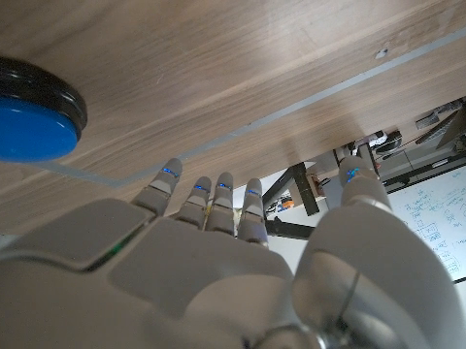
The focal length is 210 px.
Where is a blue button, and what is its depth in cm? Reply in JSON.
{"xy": [12, 122], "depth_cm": 14.9}
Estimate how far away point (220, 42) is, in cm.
18.3
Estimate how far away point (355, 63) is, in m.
0.268
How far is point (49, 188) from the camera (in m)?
0.291
